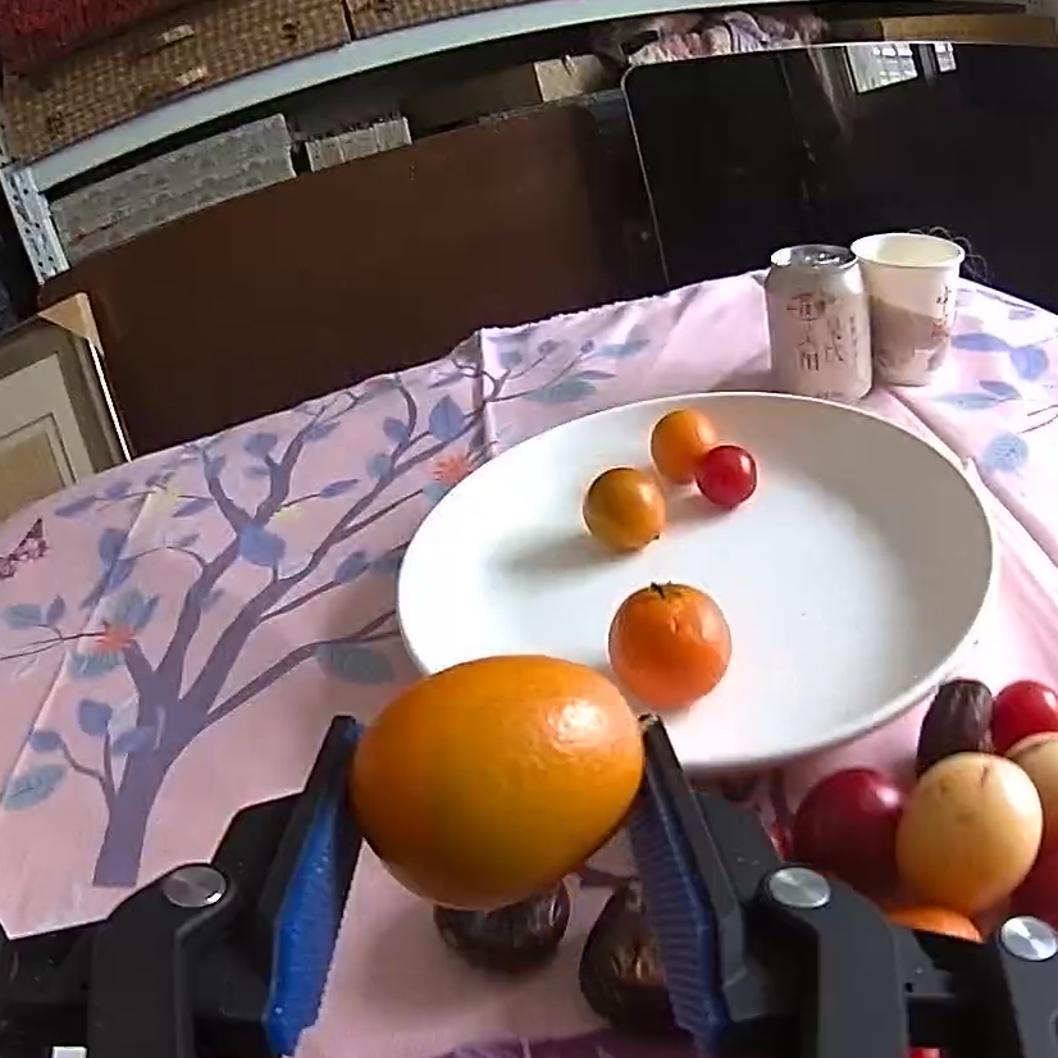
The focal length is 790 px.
[request] Would moving the tangerine at (667, 643) a bit to the left, as the camera sees it, bring it sideways closer to the paper cup?
[reply] No
[request] After releasing the tangerine at (667, 643), which way in the camera image should the wrist move to get to the paper cup, left or right?
[reply] Right
[request] Which of the paper cup or the large orange at (497, 778) could a straight wire from the camera reach using the shorter length?
[reply] The large orange
